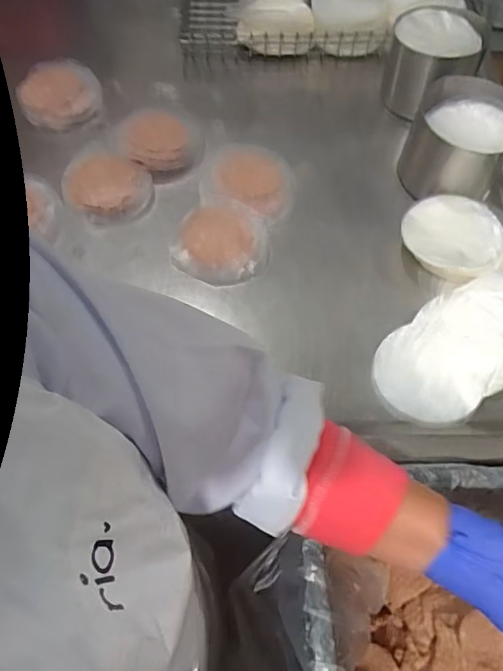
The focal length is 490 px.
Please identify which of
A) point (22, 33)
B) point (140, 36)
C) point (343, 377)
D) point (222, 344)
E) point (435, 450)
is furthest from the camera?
point (22, 33)

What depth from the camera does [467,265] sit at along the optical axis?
0.598 m

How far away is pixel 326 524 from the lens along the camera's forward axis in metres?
0.332

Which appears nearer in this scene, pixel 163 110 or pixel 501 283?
pixel 501 283

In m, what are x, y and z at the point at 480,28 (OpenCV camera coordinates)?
(0.342, -0.457, 0.725)

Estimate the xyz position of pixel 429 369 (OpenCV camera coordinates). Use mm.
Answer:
(207, 40, 564)

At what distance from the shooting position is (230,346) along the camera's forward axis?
0.332 m

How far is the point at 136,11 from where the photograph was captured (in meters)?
0.902

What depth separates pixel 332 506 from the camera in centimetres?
32.5

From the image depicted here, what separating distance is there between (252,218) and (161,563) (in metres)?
0.465

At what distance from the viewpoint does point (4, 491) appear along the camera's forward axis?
0.206 meters

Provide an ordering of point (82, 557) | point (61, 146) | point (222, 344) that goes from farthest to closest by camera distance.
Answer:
point (61, 146) > point (222, 344) > point (82, 557)

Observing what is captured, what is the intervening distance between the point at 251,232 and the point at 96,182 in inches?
9.03

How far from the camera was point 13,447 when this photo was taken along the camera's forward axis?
211 millimetres

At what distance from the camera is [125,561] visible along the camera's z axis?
25.7 centimetres

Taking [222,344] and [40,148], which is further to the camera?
[40,148]

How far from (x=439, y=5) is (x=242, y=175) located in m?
0.415

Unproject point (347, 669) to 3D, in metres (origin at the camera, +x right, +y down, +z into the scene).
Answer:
(0.075, 0.261, 0.381)

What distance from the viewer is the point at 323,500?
1.068 feet

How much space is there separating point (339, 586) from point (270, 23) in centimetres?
79.5

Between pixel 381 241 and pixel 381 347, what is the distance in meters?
0.159

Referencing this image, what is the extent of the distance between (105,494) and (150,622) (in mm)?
67

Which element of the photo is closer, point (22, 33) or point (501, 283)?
point (501, 283)
